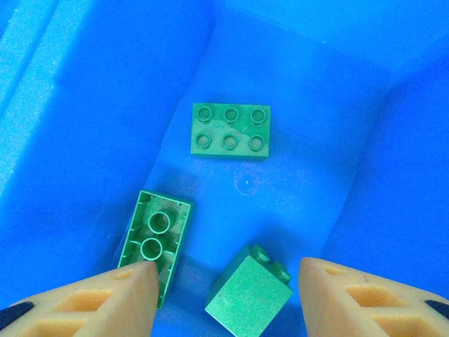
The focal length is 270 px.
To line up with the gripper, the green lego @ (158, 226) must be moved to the right in this image.
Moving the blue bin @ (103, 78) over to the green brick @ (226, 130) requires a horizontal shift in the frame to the right.
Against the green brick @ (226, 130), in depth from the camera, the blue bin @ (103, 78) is closer.
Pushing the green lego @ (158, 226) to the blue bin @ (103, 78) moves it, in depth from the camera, closer
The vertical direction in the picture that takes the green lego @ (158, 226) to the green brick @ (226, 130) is up.
